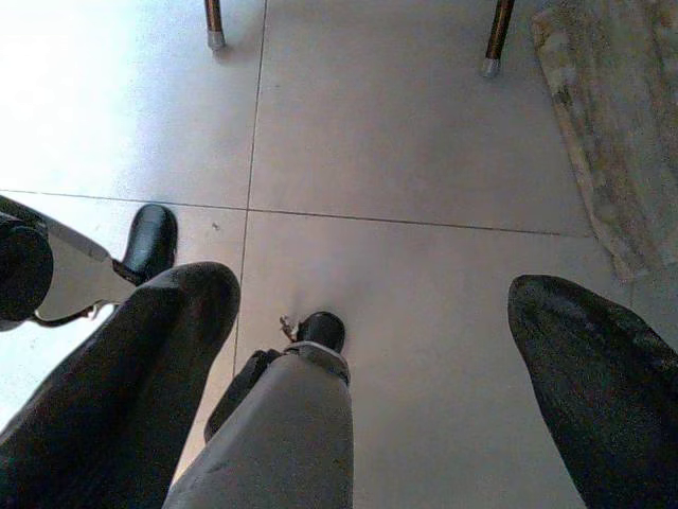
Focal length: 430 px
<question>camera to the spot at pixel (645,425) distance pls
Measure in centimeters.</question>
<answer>6.1 cm</answer>
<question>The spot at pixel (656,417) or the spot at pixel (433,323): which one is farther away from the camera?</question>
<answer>the spot at pixel (433,323)</answer>
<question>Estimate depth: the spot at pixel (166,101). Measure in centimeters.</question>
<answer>64.1 cm</answer>
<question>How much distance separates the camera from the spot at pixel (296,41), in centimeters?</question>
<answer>63.6 cm</answer>
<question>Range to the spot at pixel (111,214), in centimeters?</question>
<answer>64.4 cm</answer>
